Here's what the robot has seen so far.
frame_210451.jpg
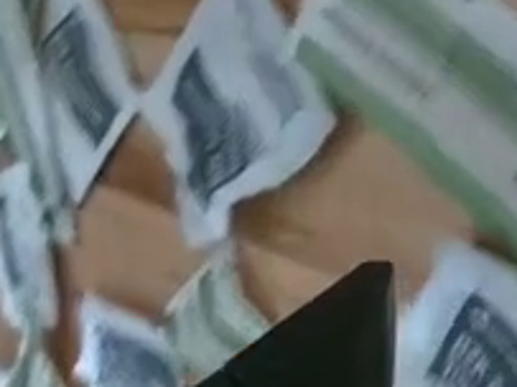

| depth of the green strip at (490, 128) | 0.131 m |
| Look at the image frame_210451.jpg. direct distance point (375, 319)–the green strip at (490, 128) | 0.054 m |
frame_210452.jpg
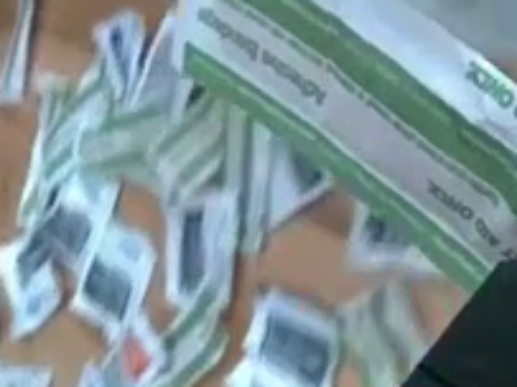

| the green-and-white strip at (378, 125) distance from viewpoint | 0.127 m |
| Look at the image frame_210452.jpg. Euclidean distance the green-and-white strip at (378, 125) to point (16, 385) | 0.413 m |
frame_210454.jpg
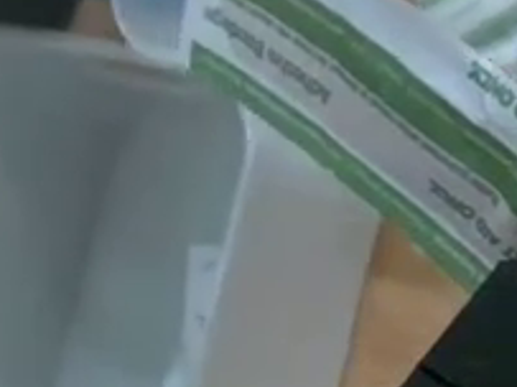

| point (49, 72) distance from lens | 0.300 m |
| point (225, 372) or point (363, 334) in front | point (225, 372) |
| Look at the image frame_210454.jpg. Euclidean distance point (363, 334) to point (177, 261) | 0.083 m |
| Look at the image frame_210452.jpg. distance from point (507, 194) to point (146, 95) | 0.326 m |
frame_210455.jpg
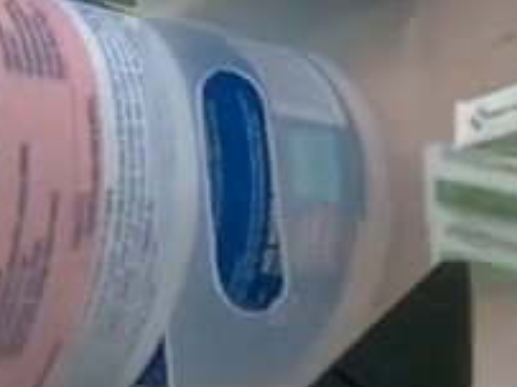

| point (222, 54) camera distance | 0.207 m |
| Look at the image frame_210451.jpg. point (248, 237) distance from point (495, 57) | 0.082 m |
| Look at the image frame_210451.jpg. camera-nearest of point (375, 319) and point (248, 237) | point (375, 319) |
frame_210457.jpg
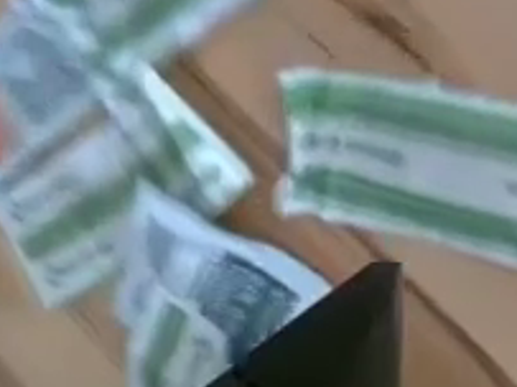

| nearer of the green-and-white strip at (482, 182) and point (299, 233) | the green-and-white strip at (482, 182) |
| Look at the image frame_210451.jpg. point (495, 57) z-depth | 0.128 m |
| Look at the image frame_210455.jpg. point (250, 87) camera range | 0.209 m |
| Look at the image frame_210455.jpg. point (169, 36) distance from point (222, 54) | 0.014 m |
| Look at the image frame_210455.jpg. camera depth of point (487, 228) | 0.194 m |
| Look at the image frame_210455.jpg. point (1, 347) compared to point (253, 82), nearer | point (1, 347) |
